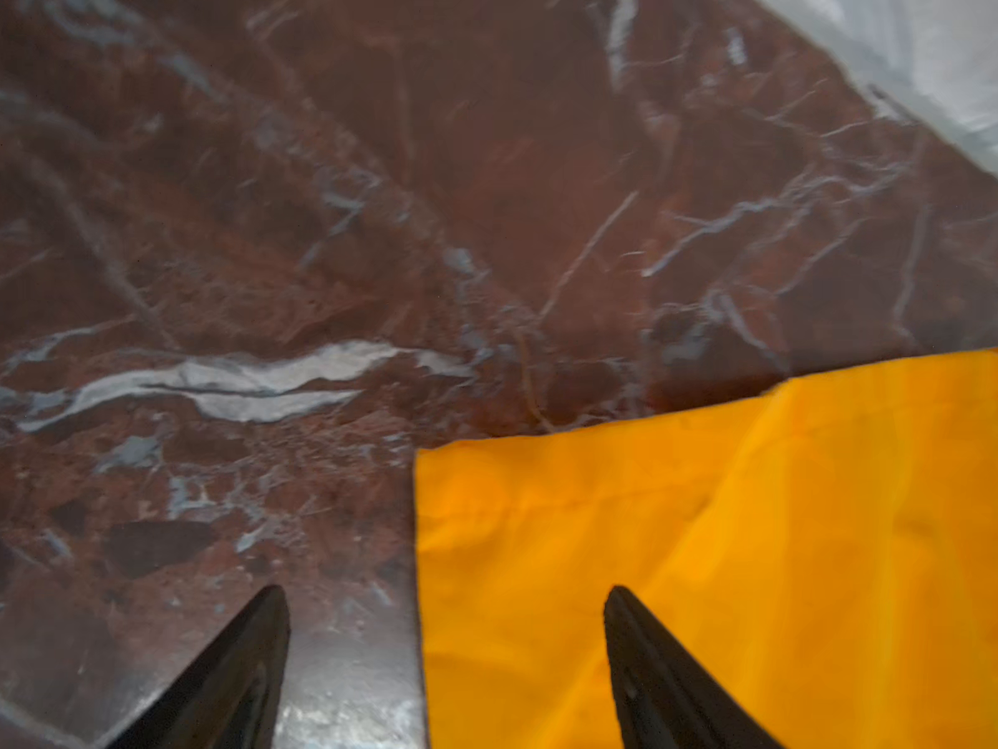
[INFO] the orange cloth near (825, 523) distance from viewpoint (centimetres): 17.5
[INFO] the orange cloth lateral position vs fingertips (centimetres; positive means right): 15.8
